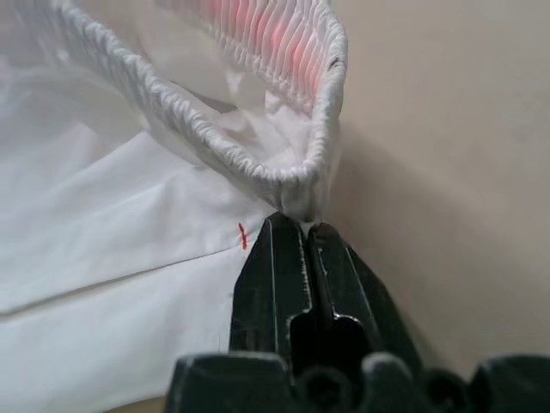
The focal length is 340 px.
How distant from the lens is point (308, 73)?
0.337 ft

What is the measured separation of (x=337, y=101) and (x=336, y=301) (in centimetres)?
4.1

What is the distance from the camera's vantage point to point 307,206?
0.241ft

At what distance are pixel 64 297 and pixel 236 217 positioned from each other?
0.221ft

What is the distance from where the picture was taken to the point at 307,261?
0.224 ft

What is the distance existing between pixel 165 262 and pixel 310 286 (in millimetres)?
67

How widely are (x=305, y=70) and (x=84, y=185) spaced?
0.342 feet

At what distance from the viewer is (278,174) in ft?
0.216

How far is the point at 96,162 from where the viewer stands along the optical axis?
0.487 ft

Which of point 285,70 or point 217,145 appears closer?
point 217,145

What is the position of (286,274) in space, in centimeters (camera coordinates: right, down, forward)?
(0.3, 1.3, 6.5)

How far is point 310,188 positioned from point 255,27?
0.076 meters

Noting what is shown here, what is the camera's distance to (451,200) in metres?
0.117

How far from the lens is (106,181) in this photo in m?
0.142

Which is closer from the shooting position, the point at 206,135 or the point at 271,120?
the point at 206,135

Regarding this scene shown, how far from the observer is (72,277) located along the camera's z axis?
4.74 inches

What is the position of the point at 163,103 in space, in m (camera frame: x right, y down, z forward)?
(-0.024, -0.023, 0.074)

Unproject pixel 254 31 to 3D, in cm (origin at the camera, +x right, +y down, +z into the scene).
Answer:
(-0.6, -6.1, 11.8)

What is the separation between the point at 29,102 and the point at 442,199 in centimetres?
19.6

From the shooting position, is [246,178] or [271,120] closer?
[246,178]

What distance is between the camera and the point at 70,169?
0.151m
